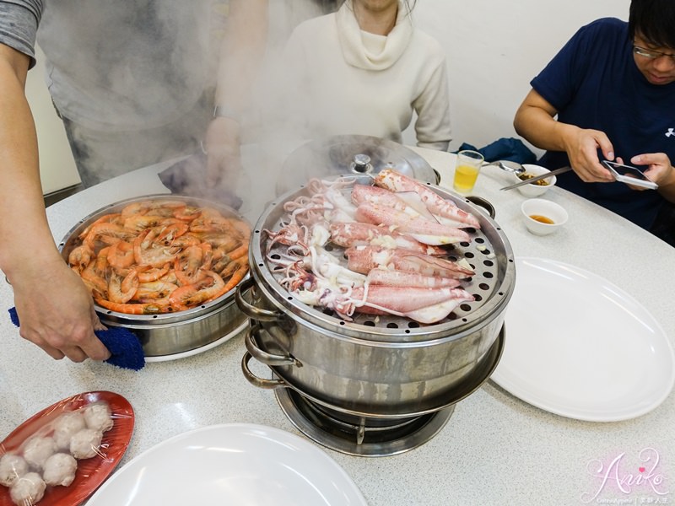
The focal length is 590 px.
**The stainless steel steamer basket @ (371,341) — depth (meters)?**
around 0.634 m

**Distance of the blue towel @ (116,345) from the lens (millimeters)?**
around 794 mm

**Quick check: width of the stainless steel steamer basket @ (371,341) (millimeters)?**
around 298 mm

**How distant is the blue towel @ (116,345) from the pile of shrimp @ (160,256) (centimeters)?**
around 18.5 cm

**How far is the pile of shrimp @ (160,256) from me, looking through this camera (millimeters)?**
around 935 mm

